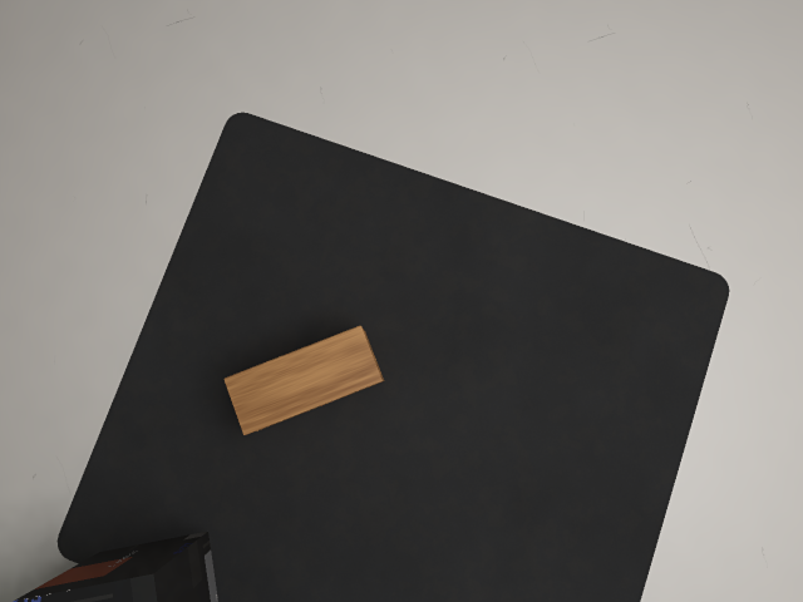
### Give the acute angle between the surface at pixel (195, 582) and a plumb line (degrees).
0°.

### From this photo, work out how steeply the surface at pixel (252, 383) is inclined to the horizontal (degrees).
0°.

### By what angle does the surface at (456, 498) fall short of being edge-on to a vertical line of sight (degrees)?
90°.

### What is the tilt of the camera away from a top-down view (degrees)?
7°.

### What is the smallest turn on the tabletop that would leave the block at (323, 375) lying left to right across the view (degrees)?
21°.

